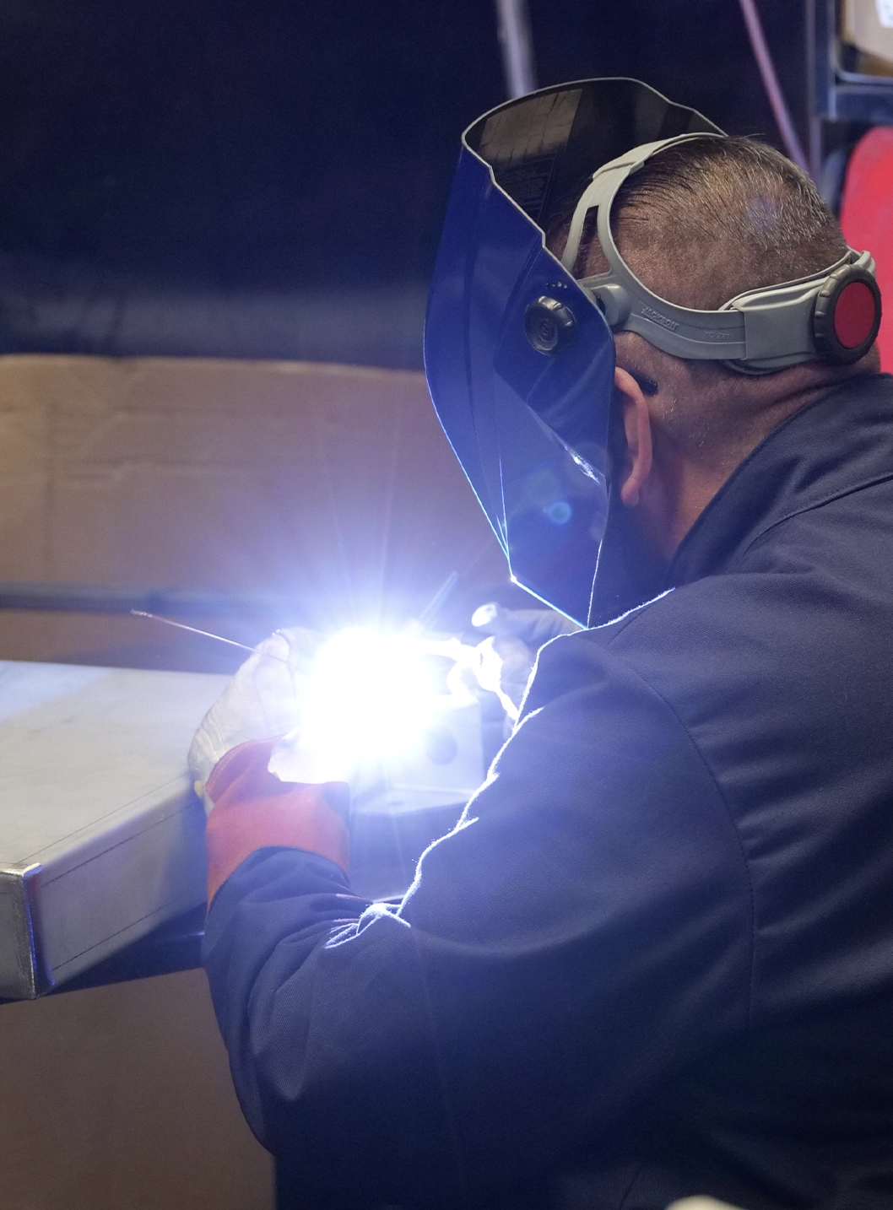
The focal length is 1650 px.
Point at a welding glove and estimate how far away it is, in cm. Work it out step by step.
Pixel: (250, 756)
Edge pixels: (208, 899), (271, 635)
Size in the image = sqrt((271 - 208)^2 + (899 - 635)^2) = 271 px
Actual size ≈ 18.6 cm
Distance = focal length * actual size / size in the image = 1650 * 18.6 / 271 = 113.2 cm
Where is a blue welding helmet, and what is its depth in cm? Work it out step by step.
Pixel: (536, 326)
Edge pixels: (527, 587), (546, 89)
Size in the image = sqrt((546 - 527)^2 + (587 - 89)^2) = 498 px
Actual size ≈ 33.6 cm
Distance = focal length * actual size / size in the image = 1650 * 33.6 / 498 = 111.3 cm
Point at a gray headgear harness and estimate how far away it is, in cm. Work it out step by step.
Pixel: (741, 321)
Edge pixels: (569, 239), (869, 345)
Size in the image = sqrt((869 - 569)^2 + (345 - 239)^2) = 318 px
Actual size ≈ 19.2 cm
Distance = focal length * actual size / size in the image = 1650 * 19.2 / 318 = 99.6 cm
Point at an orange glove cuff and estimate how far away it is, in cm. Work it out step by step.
Pixel: (268, 813)
Edge pixels: (213, 808), (345, 819)
Size in the image = sqrt((345 - 213)^2 + (819 - 808)^2) = 132 px
Actual size ≈ 8.9 cm
Distance = focal length * actual size / size in the image = 1650 * 8.9 / 132 = 111.2 cm
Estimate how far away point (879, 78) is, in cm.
151.3
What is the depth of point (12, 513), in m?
1.579
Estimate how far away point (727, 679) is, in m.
0.895
